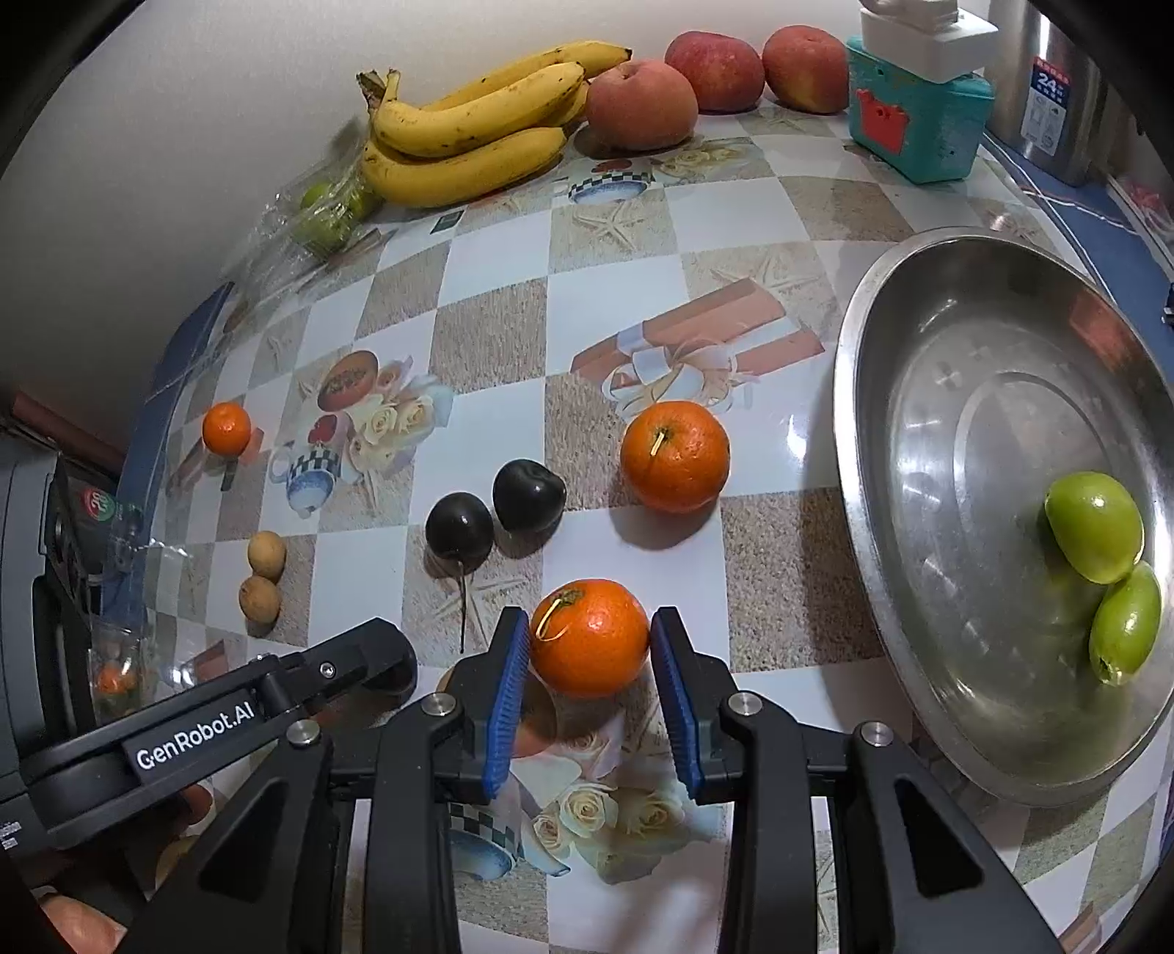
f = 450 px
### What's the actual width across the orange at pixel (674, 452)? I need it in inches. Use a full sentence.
Side to side, the width of the orange at pixel (674, 452) is about 1.3 in.

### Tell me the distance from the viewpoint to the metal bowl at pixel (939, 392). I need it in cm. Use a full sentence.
Relative to the camera, the metal bowl at pixel (939, 392) sits at a depth of 13.6 cm.

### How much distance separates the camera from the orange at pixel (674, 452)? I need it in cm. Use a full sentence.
The range from the camera to the orange at pixel (674, 452) is 13.3 cm.

